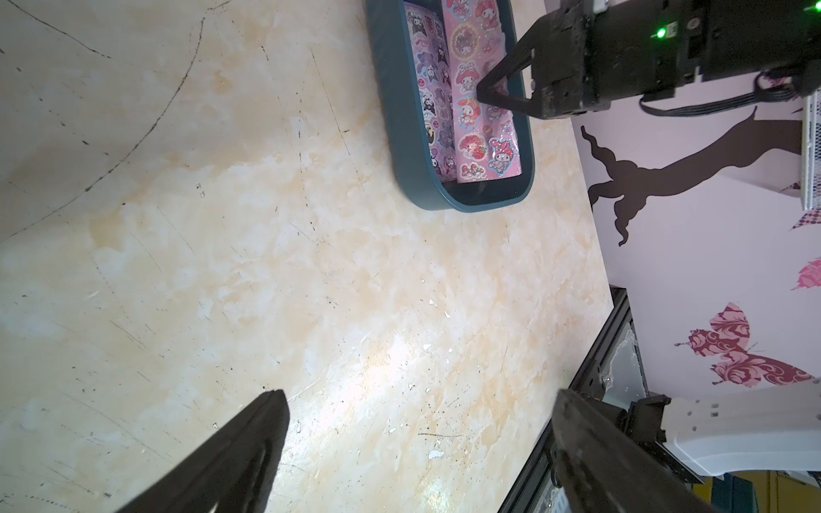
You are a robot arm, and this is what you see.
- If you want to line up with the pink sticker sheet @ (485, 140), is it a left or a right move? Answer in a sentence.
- The pink sticker sheet @ (485, 140) lies to the gripper's right.
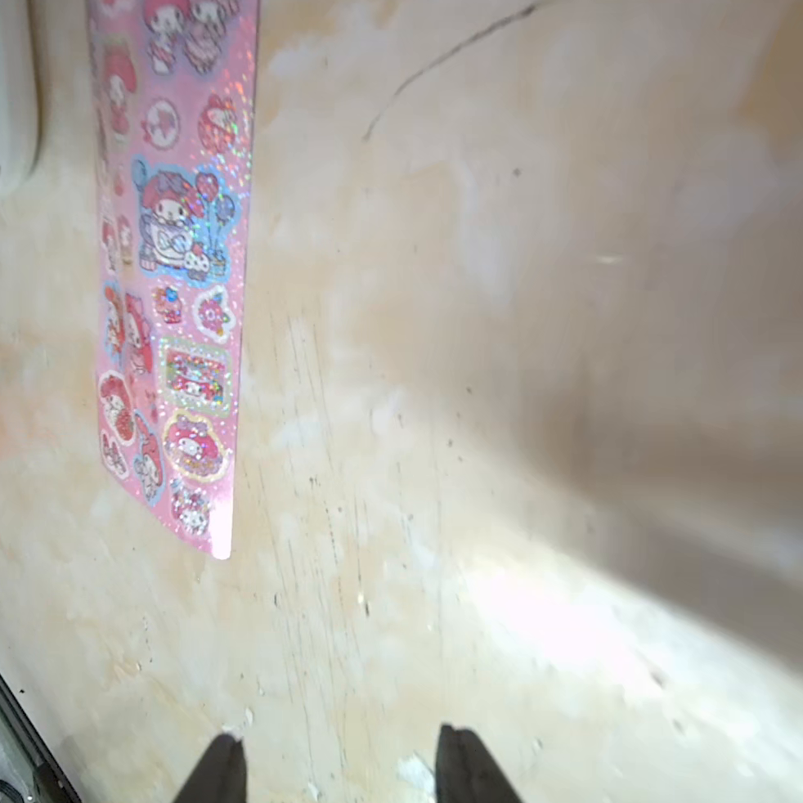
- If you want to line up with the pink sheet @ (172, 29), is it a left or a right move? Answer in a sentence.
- The pink sheet @ (172, 29) lies to the gripper's left.
